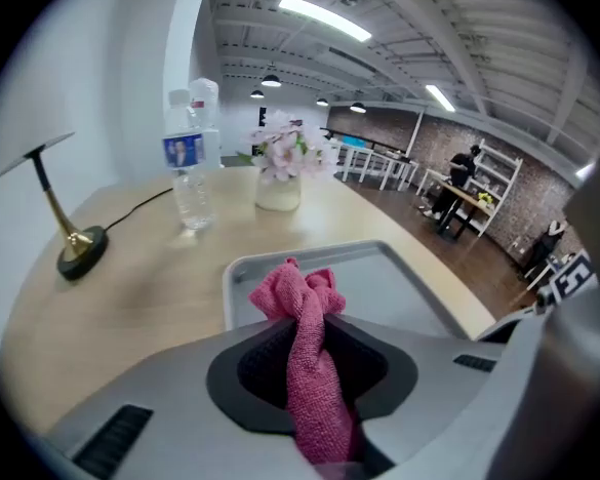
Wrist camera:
Measured from the camera, the white vase at x=279, y=191 is 12 inches away.
The spot at pixel x=283, y=335 lies at a distance from the white vase at x=279, y=191 of about 11 inches.
The direct distance between the spot at pixel x=298, y=352 and the spot at pixel x=187, y=277 works out to 7 inches.
Of the pair the spot at pixel x=187, y=277 and the spot at pixel x=254, y=309, the one farther out is the spot at pixel x=187, y=277.
From where the picture was taken, the spot at pixel x=283, y=335 is about 3 inches away.
The spot at pixel x=186, y=277 has a depth from the camera of 7 inches.
